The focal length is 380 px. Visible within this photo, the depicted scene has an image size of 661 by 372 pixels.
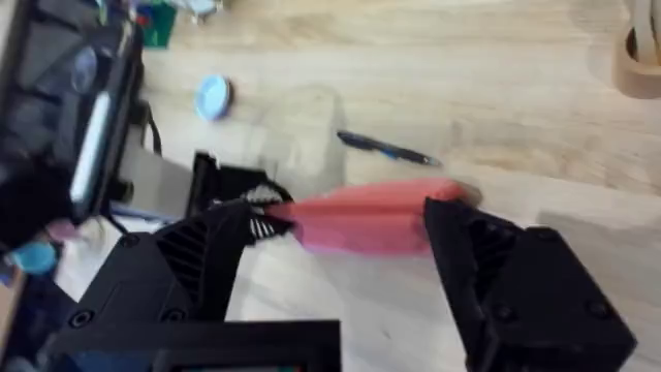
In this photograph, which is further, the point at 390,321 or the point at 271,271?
the point at 271,271

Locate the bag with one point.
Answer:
(382, 227)

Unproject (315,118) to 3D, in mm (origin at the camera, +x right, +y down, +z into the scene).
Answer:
(-28, -89, 537)

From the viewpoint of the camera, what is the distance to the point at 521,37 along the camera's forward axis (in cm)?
39.7

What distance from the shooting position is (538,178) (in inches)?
14.55

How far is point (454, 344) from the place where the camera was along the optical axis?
0.391 meters

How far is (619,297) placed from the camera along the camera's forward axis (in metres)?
0.324

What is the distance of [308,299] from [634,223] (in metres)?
0.361

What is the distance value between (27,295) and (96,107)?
1260 mm

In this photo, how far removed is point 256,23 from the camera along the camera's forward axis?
637 mm

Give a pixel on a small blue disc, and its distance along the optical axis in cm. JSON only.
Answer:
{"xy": [215, 97], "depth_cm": 65.2}

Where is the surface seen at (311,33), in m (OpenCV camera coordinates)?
(-0.035, -0.219, 0.564)

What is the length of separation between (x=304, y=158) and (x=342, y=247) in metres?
0.156

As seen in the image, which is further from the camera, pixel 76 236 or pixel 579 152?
pixel 76 236

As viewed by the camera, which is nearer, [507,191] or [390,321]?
[507,191]

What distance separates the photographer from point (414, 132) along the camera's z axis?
44.9cm

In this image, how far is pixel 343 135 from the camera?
0.494 metres

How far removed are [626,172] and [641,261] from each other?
78 millimetres

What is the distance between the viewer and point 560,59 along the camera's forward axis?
37.4 cm
